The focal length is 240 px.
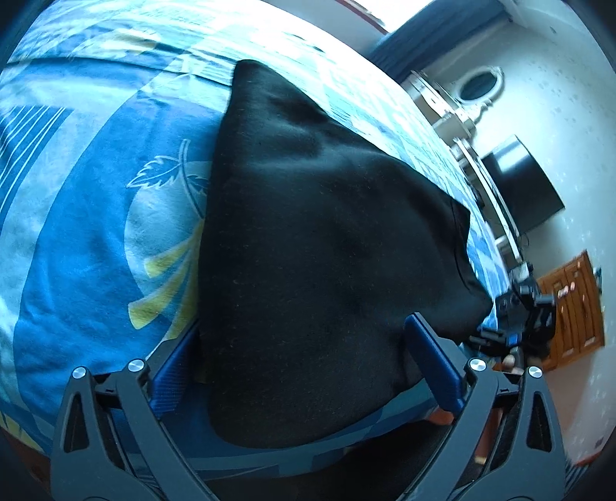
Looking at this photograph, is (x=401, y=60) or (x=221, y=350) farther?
(x=401, y=60)

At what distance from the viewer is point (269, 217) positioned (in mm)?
96

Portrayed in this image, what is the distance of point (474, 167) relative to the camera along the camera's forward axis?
1.636 m

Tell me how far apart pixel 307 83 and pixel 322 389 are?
389mm

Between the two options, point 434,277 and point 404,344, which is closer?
point 404,344

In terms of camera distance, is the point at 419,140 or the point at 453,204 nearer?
the point at 453,204

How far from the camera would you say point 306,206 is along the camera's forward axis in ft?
0.359

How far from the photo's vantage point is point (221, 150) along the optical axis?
0.356ft

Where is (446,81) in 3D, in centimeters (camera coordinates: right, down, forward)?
(188.1, -226.0, 219.3)

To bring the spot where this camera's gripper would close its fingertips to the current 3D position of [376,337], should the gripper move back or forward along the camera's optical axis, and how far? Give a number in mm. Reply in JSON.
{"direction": "back", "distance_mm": 26}

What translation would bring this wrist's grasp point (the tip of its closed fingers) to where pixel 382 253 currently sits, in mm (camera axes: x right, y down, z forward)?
(44, -32, 3)

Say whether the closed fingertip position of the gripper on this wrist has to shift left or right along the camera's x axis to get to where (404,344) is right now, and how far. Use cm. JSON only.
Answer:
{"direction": "right", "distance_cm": 5.2}

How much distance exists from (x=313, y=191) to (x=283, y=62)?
0.355 m

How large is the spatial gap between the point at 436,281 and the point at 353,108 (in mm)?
350

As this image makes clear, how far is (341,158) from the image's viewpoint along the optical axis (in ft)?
0.491

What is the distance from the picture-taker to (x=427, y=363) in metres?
0.084

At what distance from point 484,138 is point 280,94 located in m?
2.744

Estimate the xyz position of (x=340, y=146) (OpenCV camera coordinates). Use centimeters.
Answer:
(2.4, -7.7, 16.5)

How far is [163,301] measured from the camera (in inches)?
3.58

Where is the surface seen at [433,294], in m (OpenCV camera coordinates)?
(0.093, 0.034, 0.155)

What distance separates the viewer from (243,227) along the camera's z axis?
89mm

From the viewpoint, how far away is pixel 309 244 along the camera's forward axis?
102 mm

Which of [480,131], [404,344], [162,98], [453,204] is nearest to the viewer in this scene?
[404,344]

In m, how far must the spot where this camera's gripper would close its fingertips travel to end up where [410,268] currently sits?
0.073

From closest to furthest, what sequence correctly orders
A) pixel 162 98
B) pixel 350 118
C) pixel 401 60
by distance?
pixel 162 98 → pixel 350 118 → pixel 401 60
